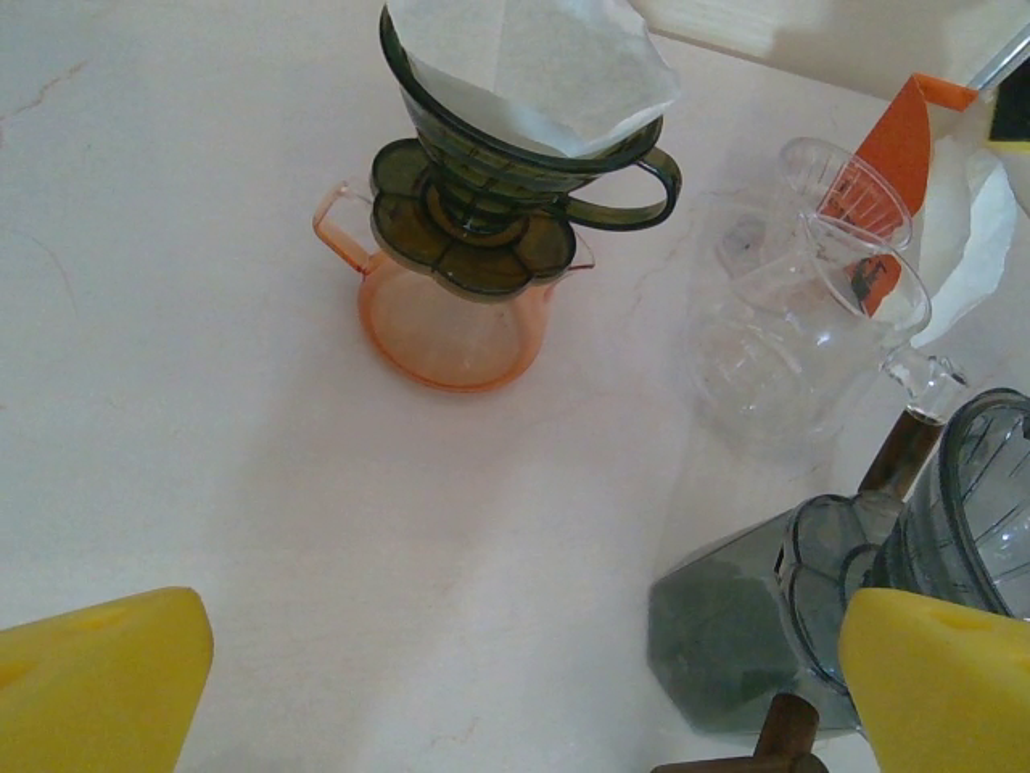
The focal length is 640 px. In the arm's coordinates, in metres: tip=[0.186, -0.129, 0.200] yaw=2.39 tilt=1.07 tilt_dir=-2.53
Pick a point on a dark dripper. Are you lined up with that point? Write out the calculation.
Dark dripper: pixel (515, 144)
Where the gripper would land if lowered vertically: (358, 736)
Error right in the picture ≈ 0.009 m
Error up in the picture ≈ 0.156 m
Picture right, in the arm's axes = (cos(yaw), sin(yaw)) = (cos(2.39), sin(2.39)) = (-0.731, 0.683)
Picture up, in the arm's axes = (-sin(yaw), cos(yaw)) = (-0.683, -0.731)
Move = error right × picture right + error up × picture up = 0.009 × (-0.731, 0.683) + 0.156 × (-0.683, -0.731) = (-0.113, -0.108) m
New position = tip + move = (0.186, -0.129) + (-0.113, -0.108) = (0.073, -0.237) m
Length of the move = √((-0.113)² + (-0.108)²) = 0.156 m
Lined up (within 0.02 m)? 0.156 ≥ 0.02, so no
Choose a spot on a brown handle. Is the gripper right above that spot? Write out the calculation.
Brown handle: pixel (903, 454)
Where the gripper would land if lowered vertically: (358, 736)
Error right in the picture ≈ 0.257 m
Error up in the picture ≈ 0.129 m
Picture right, in the arm's axes = (cos(yaw), sin(yaw)) = (cos(2.39), sin(2.39)) = (-0.731, 0.683)
Picture up, in the arm's axes = (-sin(yaw), cos(yaw)) = (-0.683, -0.731)
Move = error right × picture right + error up × picture up = 0.257 × (-0.731, 0.683) + 0.129 × (-0.683, -0.731) = (-0.276, 0.081) m
New position = tip + move = (0.186, -0.129) + (-0.276, 0.081) = (-0.090, -0.048) m
Length of the move = √((-0.276)² + 0.081²) = 0.288 m
Lined up (within 0.02 m)? 0.288 ≥ 0.02, so no
